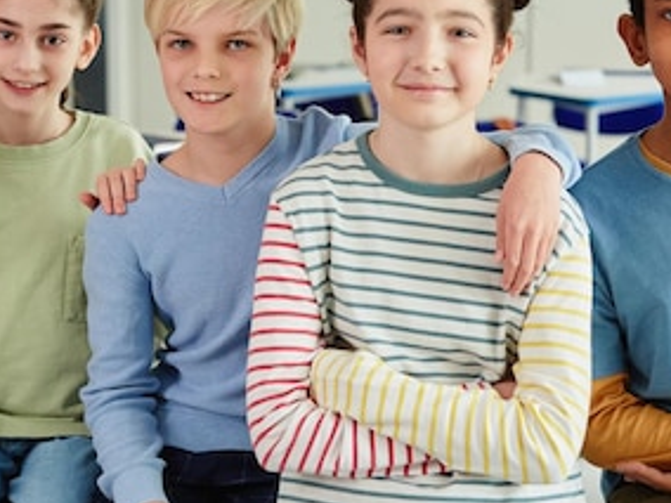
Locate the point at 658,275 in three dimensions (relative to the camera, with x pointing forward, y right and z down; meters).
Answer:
(2.05, 0.39, 0.03)

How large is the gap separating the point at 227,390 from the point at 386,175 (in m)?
0.37

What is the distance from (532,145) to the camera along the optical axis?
1.93 meters

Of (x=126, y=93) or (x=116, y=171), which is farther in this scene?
(x=126, y=93)

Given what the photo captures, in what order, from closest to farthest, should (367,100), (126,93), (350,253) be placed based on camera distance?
(350,253), (367,100), (126,93)

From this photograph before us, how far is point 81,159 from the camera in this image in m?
2.29

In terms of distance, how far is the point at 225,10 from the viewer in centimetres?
204

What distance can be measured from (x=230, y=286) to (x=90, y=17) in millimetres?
514

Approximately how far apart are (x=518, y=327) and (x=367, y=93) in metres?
4.45

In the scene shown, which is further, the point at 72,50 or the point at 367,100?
the point at 367,100

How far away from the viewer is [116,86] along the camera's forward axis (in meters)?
8.27

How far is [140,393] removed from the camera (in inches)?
81.8

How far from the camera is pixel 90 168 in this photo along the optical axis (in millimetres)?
2294

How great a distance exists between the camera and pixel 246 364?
6.60 feet

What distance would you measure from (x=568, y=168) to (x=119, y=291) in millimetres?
578

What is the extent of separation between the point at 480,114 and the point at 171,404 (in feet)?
20.8

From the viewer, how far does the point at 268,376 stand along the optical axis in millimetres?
1843

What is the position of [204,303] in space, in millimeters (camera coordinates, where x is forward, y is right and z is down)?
(2066, -164, 65)

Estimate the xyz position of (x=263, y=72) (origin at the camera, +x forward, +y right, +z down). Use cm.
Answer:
(208, -9, -23)

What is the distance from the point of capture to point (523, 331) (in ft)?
6.03

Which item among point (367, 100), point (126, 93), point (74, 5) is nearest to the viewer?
point (74, 5)

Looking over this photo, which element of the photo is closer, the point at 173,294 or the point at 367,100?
the point at 173,294

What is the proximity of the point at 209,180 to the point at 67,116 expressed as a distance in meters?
0.36
